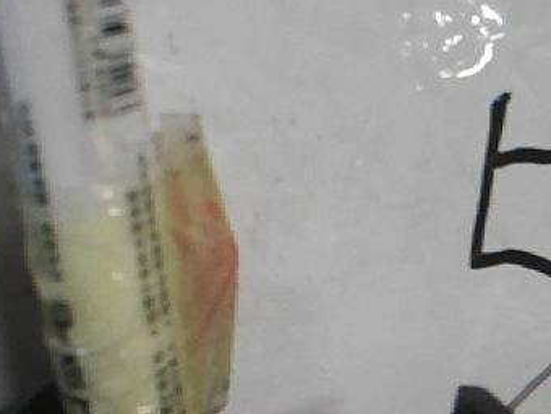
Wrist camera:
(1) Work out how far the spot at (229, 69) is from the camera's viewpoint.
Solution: 10.1 cm
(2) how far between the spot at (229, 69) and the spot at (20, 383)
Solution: 5.0 cm
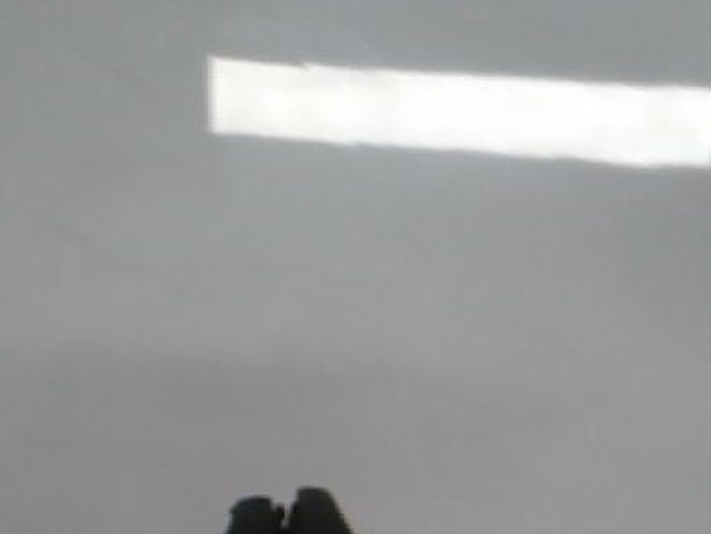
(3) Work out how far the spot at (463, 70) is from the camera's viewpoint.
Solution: 22.4 cm
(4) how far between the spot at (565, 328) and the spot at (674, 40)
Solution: 7.5 cm
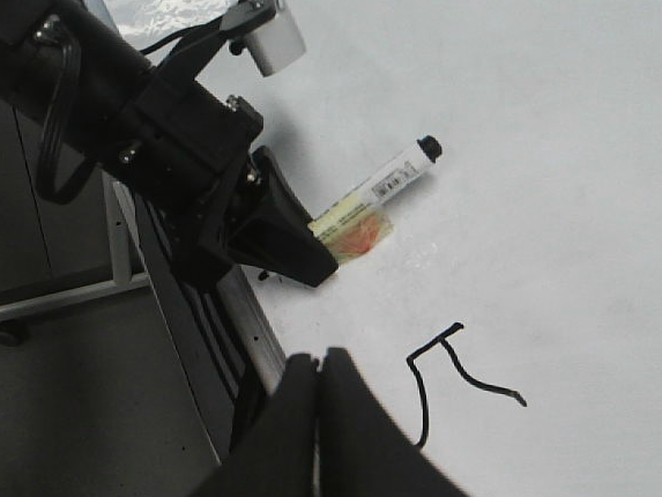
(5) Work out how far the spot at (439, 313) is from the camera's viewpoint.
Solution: 30.2 cm
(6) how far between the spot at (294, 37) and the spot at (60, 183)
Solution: 13.4 cm
